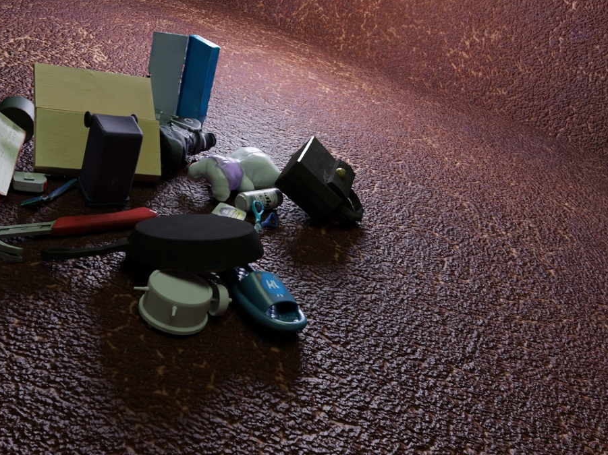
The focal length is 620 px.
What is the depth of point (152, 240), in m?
0.977
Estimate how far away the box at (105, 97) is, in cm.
126.8
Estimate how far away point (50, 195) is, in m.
1.125
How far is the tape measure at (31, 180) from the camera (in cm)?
113.9
